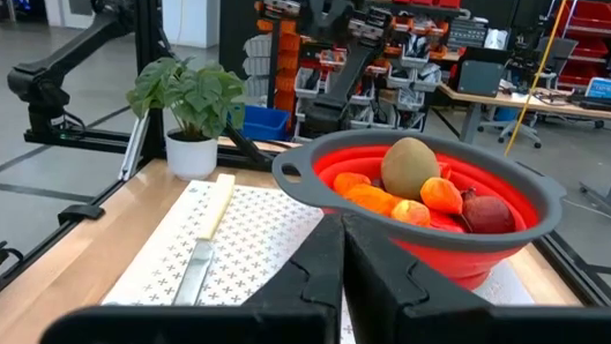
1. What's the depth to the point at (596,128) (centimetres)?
493.4
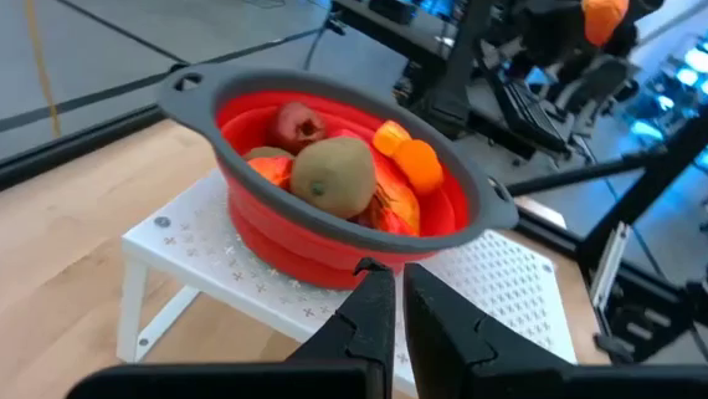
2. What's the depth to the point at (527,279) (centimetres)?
36.4
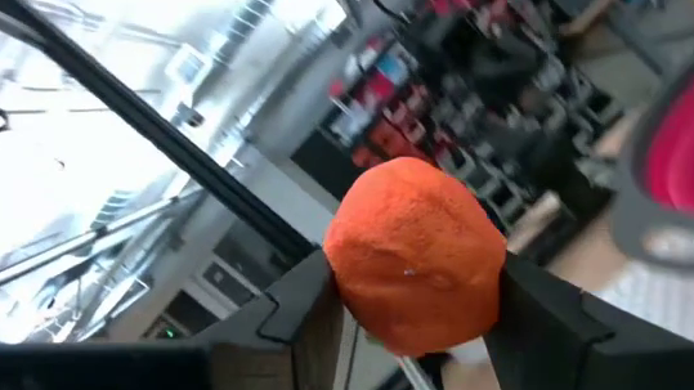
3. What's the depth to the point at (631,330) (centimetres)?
5.8
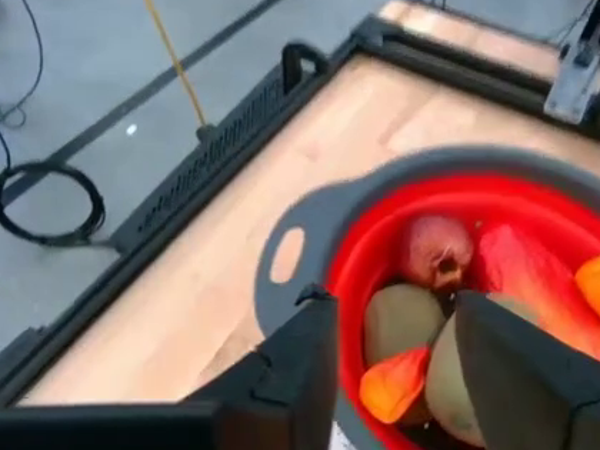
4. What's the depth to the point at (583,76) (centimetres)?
59.8
